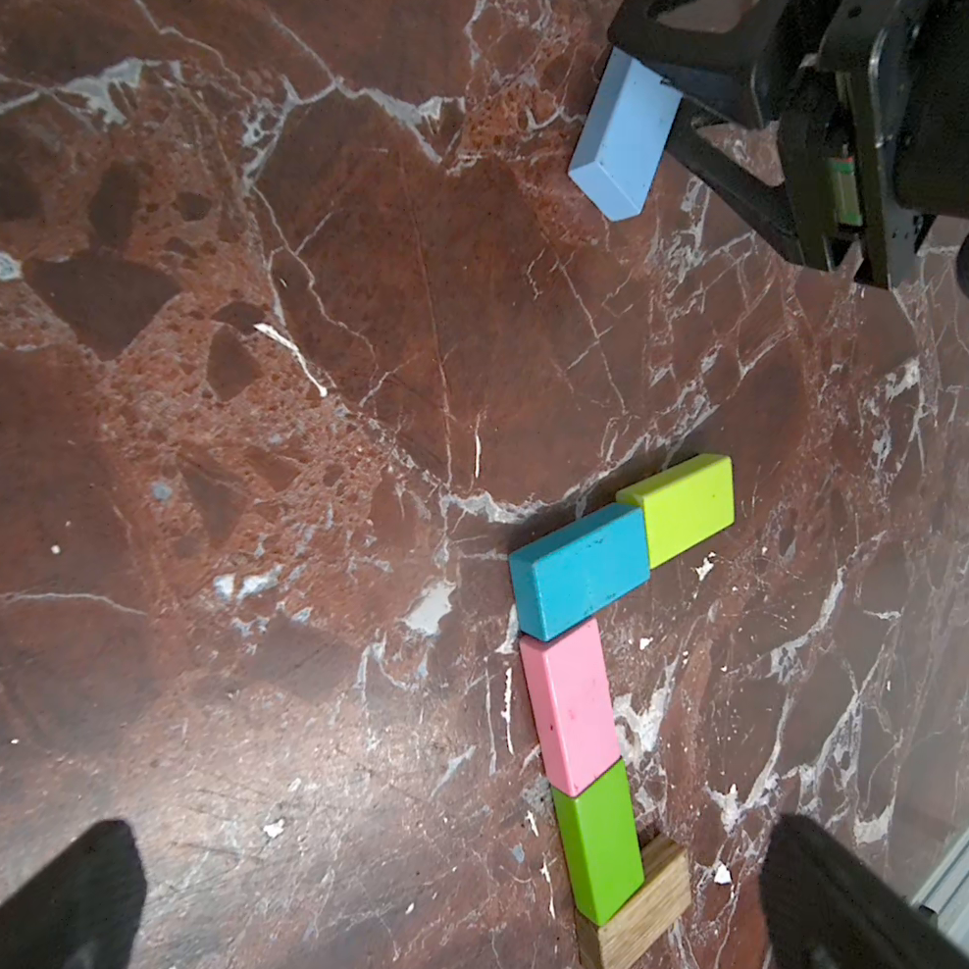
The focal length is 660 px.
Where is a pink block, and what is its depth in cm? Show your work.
Pixel: (564, 663)
Opposite edges: (559, 637), (588, 786)
Span in the image = √((588 - 559)² + (786 - 637)²) = 152 px
Actual span ≈ 6.1 cm
Distance from the camera = focal length × actual span / span in the image = 660 × 6.1 / 152 = 26.5 cm
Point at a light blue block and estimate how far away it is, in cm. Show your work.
Pixel: (584, 565)
Opposite edges: (560, 529), (601, 608)
Span in the image = √((601 - 560)² + (608 - 529)²) = 89 px
Actual span ≈ 3.4 cm
Distance from the camera = focal length × actual span / span in the image = 660 × 3.4 / 89 = 25.2 cm
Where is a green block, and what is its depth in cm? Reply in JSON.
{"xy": [596, 814], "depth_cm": 26.3}
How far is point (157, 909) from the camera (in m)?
0.181
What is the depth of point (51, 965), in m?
0.075
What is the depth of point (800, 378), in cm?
35.3
